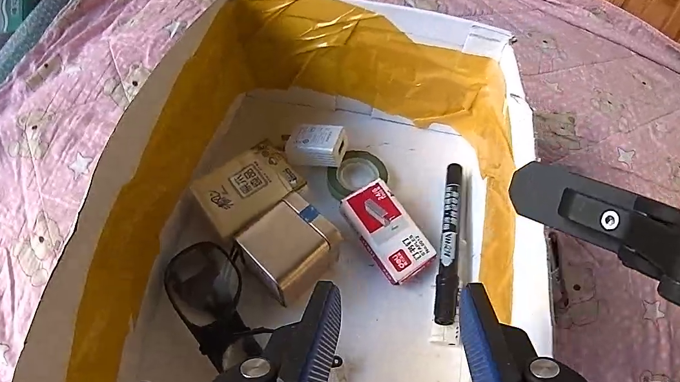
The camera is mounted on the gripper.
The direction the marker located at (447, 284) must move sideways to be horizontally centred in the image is left.
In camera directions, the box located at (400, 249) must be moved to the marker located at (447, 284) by 1.3 inches to the right, 0.9 inches down and 0.3 inches back.
